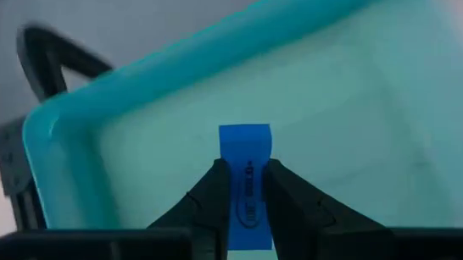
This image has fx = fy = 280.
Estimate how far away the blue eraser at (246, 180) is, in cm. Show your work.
Actual size ~ 4.7 cm
Opposite edges: (245, 124), (248, 249)
Size in pixels = sqrt((248 - 245)**2 + (249 - 124)**2) = 125 px
Depth = focal length * actual size / size in pixels = 280 * 4.7 / 125 = 10.5 cm
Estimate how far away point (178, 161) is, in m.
0.223
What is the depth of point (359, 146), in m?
0.199
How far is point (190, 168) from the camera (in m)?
0.221
